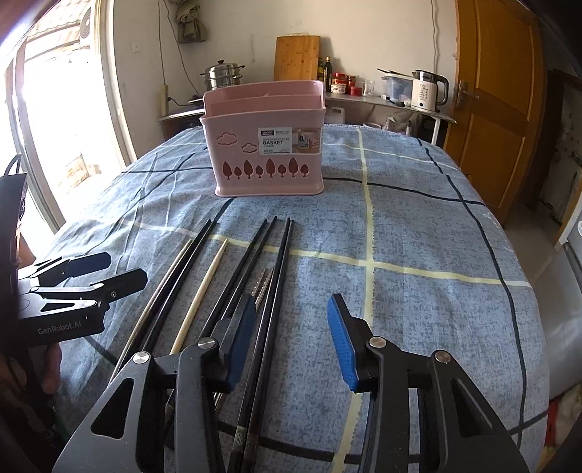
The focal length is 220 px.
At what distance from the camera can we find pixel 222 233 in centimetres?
22.2

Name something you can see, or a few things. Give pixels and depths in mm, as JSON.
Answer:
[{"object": "pink utensil basket", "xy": [267, 153], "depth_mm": 243}, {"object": "cloth-covered tabletop", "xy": [418, 226], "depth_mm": 217}, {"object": "chopsticks", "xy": [199, 295], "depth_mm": 169}]

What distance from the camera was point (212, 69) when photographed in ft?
3.339

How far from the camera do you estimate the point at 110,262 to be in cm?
18.8

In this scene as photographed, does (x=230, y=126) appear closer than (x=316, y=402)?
No

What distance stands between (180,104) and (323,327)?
176.6 cm

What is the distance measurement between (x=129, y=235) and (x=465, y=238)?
0.406 m

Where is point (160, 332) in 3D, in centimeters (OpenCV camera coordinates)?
(-10.1, 6.9, 14.4)

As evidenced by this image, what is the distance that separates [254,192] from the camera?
277 mm

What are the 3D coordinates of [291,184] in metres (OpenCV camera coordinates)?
(0.003, -0.075, 0.273)

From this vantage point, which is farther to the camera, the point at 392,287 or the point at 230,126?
the point at 230,126

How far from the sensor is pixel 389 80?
96.5 centimetres

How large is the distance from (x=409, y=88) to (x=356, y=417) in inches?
58.03

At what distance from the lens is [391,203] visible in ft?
0.835

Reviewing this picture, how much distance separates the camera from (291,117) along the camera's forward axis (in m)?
0.211

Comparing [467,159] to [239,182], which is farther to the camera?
[467,159]

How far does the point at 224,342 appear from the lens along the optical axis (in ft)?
0.254

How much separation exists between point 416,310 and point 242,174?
0.240 meters
